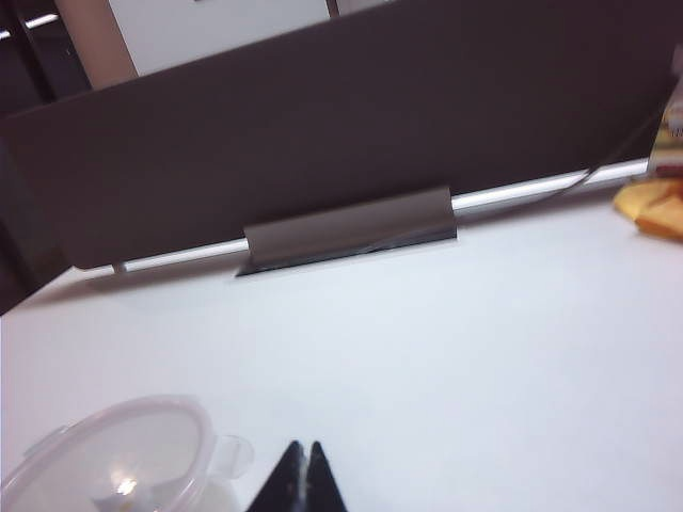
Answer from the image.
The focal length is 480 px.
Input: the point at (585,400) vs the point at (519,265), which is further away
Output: the point at (519,265)
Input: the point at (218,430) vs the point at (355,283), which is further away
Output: the point at (355,283)
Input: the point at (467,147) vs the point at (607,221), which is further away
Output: the point at (467,147)
